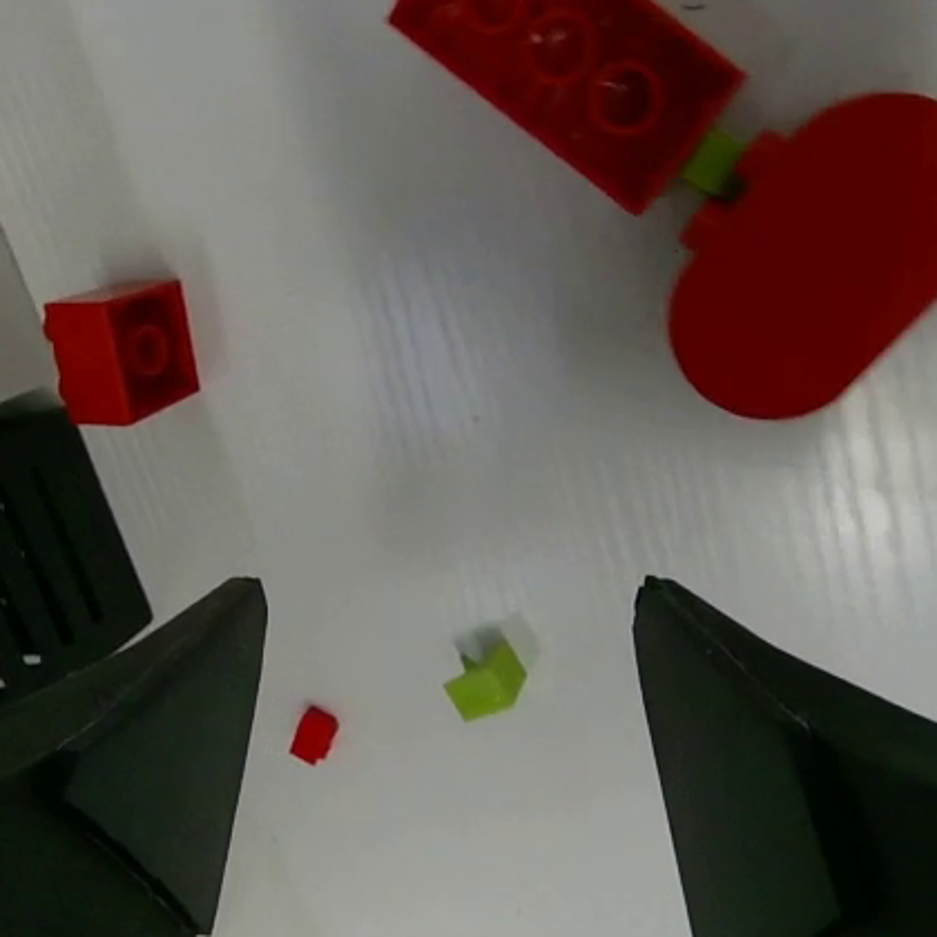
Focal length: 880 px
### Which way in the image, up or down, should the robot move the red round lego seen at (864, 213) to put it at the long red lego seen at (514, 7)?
up

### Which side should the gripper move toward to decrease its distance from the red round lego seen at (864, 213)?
right

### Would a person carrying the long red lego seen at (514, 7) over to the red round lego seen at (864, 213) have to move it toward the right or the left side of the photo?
right

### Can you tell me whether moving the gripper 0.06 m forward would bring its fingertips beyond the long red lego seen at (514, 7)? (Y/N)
N

